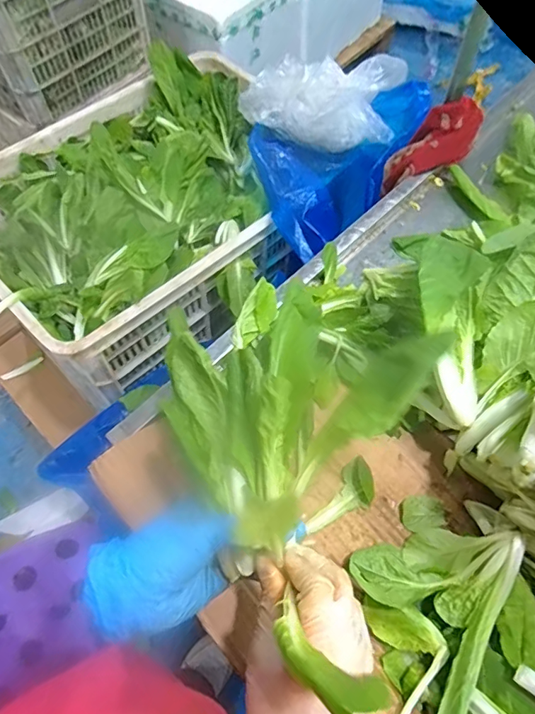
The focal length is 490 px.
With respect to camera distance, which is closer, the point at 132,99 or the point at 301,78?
the point at 301,78

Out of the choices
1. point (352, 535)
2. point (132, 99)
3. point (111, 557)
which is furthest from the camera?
point (132, 99)

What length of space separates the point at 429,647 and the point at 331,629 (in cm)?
15.0

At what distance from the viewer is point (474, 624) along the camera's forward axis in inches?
14.31

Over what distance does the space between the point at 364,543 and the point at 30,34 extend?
1.196 metres

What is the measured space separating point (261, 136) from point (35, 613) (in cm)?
75.1

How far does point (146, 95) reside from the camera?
892 millimetres

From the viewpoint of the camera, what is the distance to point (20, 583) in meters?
0.282

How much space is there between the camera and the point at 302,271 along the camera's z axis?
55.0 centimetres

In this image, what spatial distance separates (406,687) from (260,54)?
1595 mm

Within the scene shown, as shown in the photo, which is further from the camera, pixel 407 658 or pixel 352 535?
pixel 352 535

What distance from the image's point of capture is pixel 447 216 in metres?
0.605

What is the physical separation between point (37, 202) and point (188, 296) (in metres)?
0.300

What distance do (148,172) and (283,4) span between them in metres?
1.011

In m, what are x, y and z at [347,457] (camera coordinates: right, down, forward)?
(0.076, 0.095, 0.460)

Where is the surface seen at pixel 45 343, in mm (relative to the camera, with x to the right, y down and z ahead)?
(-292, -18, 641)

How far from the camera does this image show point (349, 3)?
160.5cm

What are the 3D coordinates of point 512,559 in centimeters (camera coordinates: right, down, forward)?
(18.6, 15.4, 37.1)

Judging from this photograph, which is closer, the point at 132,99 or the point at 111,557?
the point at 111,557

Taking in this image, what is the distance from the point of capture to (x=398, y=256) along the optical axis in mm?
575

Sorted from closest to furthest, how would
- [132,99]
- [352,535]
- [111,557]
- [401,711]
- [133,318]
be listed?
[111,557] < [401,711] < [352,535] < [133,318] < [132,99]

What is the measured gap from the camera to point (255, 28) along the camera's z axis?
1.387 meters

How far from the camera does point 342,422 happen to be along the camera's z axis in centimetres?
31.8
